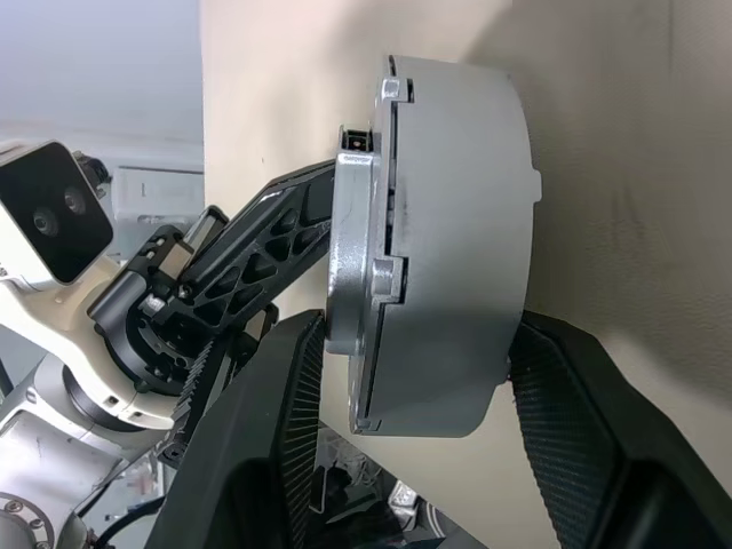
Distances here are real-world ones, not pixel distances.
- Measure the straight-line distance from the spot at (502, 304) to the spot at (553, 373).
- 1.4 centimetres.
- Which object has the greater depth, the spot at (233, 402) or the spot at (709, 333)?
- The spot at (709, 333).
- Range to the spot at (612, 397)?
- 6.6 centimetres.
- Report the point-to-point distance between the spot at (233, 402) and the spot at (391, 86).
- 6.5 centimetres.
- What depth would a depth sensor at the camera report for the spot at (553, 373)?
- 7.4 centimetres.
